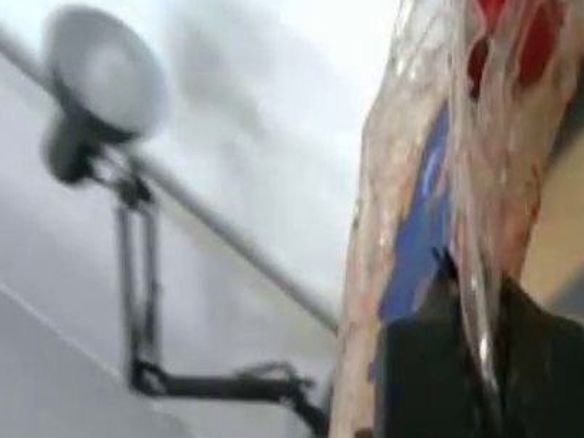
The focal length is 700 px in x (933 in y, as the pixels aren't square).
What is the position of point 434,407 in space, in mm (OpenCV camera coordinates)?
(23, 23, 108)

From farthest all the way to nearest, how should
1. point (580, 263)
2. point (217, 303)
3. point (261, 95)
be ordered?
point (217, 303) → point (261, 95) → point (580, 263)

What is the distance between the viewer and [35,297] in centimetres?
128.5

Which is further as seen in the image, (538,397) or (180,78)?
(180,78)

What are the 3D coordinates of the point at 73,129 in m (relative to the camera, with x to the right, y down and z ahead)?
(-0.217, -0.066, 0.770)

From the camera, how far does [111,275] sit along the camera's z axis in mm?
1168

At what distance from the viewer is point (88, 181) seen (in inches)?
32.67

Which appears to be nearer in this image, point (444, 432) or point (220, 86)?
point (444, 432)

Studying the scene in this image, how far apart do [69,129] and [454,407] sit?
71.5 centimetres

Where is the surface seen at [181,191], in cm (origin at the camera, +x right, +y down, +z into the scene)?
(-15.3, -2.7, 105.4)

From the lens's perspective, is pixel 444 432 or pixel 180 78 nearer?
pixel 444 432

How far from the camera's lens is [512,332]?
0.119m

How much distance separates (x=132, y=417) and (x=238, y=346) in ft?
0.913

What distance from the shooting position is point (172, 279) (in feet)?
3.645

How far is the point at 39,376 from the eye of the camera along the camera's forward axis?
125.8 centimetres

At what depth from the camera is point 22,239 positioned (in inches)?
47.68

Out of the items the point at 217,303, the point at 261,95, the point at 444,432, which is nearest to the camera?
the point at 444,432

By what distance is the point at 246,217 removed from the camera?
3.370 feet

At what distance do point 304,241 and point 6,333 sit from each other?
22.78 inches

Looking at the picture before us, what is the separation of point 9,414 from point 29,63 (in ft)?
1.448

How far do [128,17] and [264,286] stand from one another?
32.6 centimetres

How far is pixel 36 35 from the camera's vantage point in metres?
1.004

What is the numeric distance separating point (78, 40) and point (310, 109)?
26.8cm
